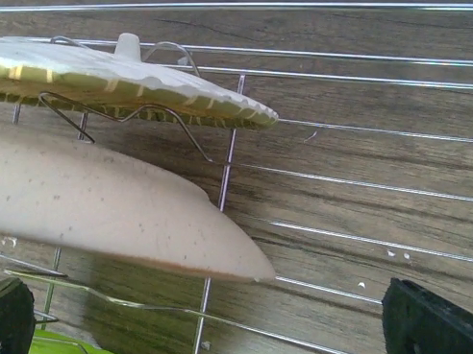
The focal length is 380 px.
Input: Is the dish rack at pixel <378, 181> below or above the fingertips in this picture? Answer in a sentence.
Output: The dish rack at pixel <378, 181> appears above the fingertips in the picture.
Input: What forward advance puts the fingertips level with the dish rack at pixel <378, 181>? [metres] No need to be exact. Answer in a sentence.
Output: Ignoring sideways offset, the dish rack at pixel <378, 181> is ahead of the fingertips along the approach axis by 0.13 metres.
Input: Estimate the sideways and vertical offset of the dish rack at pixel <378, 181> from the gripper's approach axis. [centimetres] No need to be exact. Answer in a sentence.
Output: Aligning the claw with the dish rack at pixel <378, 181> in the tool frame takes 10 centimetres to the right and 3 centimetres down.
